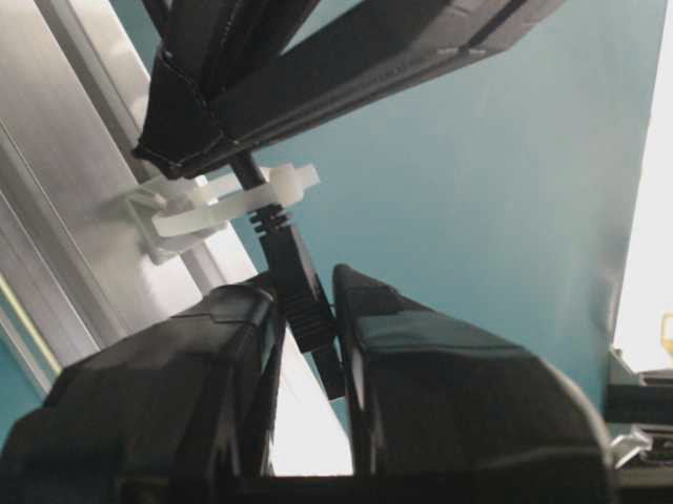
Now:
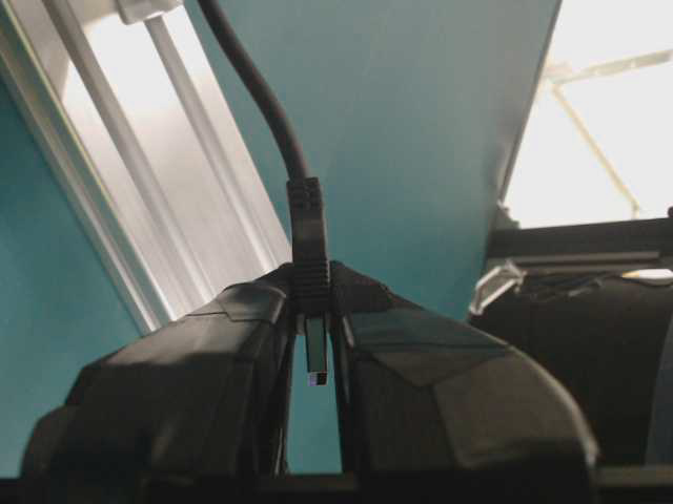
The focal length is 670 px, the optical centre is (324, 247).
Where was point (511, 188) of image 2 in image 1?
[622, 327]
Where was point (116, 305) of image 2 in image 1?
out of view
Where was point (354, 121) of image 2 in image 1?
[441, 289]
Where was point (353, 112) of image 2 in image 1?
[439, 279]
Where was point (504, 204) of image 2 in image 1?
[614, 345]
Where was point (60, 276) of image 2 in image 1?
out of view
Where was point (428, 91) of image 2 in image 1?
[521, 235]
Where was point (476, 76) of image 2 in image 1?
[571, 204]
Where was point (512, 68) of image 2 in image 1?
[609, 186]
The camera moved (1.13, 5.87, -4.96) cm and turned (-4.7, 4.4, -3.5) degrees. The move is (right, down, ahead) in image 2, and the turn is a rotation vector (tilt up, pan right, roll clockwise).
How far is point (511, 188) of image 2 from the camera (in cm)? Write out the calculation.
In image 1: (622, 327)
Lens distortion: small
With the camera's turn undone = (622, 327) rotated by (4.7, -4.4, 3.5) degrees = (557, 286)
Parallax in y = 286 - 188 = 98 px
Pixels from centre = 286 - 247 = 39 px
Depth = (focal length · move down - pixels from centre · move ahead) / parallax = (670 · 5.87 - 39 · (-4.96)) / 98 = (3932.9 - (-193.44)) / 98 = 4126.34 / 98 = 42.1 cm
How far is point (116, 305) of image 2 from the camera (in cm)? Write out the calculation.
In image 1: out of view, so can't triangulate
Depth by eye ≈ 24.1 cm
